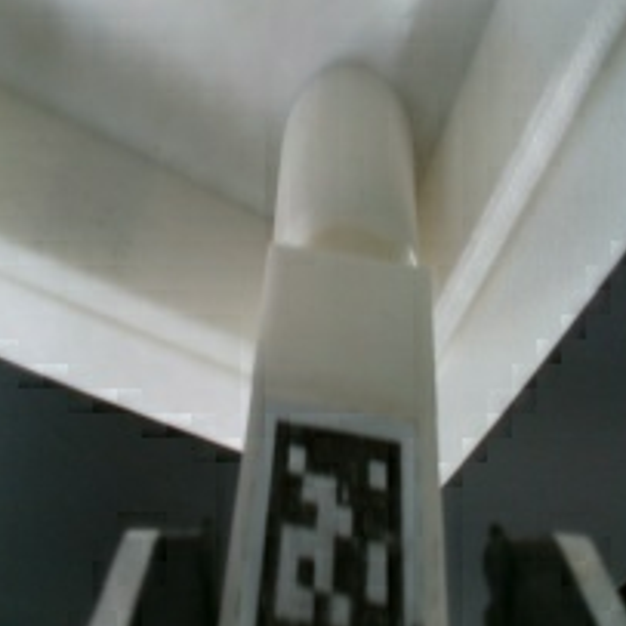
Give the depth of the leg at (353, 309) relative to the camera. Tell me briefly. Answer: I'd estimate 7.7 cm.
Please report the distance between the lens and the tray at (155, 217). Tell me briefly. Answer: Looks like 11.9 cm.
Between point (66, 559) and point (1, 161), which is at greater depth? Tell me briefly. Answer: Point (66, 559) is the farther one.
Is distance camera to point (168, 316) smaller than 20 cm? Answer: Yep.
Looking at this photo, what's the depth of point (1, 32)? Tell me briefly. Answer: Estimated at 11.1 cm.
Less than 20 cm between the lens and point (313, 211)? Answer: Yep.
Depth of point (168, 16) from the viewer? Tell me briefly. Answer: That's 10.8 cm.
